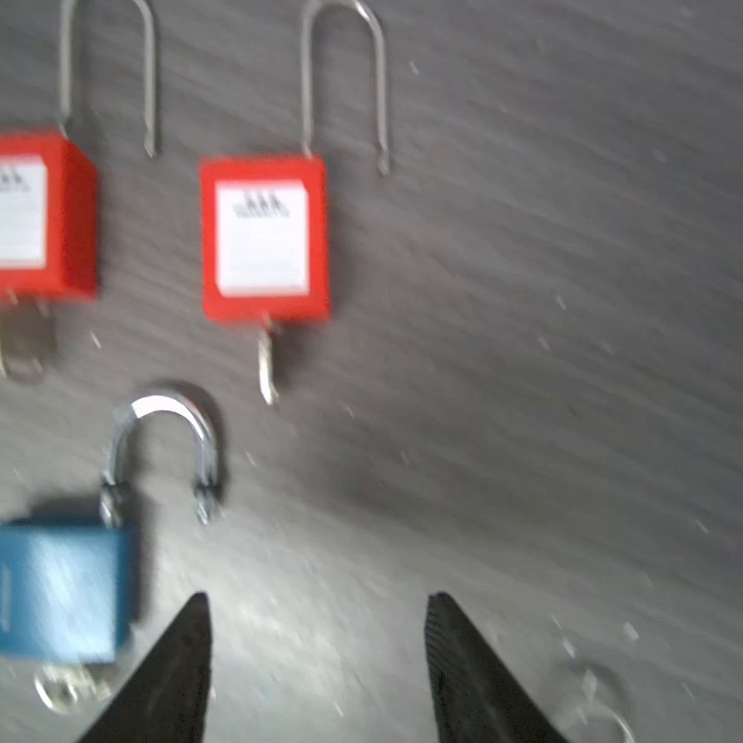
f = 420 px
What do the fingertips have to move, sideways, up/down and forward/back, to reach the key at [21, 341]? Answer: Shift 10.4 cm to the left, 3.1 cm up and 7.7 cm forward.
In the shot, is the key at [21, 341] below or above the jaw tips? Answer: The key at [21, 341] appears above the jaw tips in the shot.
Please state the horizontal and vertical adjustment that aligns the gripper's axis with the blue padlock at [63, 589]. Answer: Aligning the claw with the blue padlock at [63, 589] in the gripper's frame takes 8.1 cm to the left and 3.0 cm down.
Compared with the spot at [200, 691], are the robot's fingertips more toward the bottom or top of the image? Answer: The robot's fingertips are closer to the top edge than the spot at [200, 691].
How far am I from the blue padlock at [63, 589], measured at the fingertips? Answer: The blue padlock at [63, 589] is 9.2 cm away.
